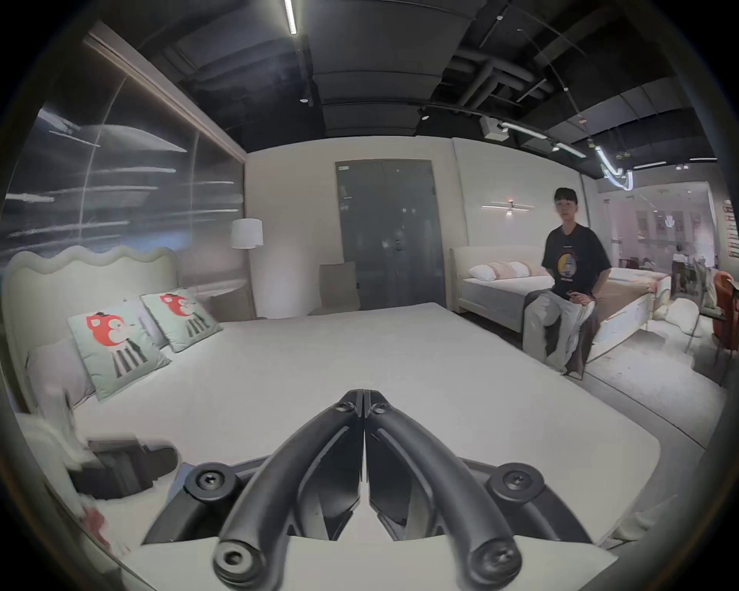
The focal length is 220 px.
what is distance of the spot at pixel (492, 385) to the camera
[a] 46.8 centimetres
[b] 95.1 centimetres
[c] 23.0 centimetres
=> a
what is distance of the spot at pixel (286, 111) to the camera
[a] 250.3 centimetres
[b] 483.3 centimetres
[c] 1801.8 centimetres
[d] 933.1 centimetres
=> a
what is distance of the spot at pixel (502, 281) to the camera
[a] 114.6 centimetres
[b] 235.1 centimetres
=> b
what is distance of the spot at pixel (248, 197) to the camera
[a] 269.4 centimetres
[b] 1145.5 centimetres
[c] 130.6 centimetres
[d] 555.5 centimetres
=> a
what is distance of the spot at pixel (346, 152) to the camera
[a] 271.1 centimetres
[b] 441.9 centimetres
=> a
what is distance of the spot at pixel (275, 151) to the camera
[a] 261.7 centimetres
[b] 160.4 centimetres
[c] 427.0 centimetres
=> a
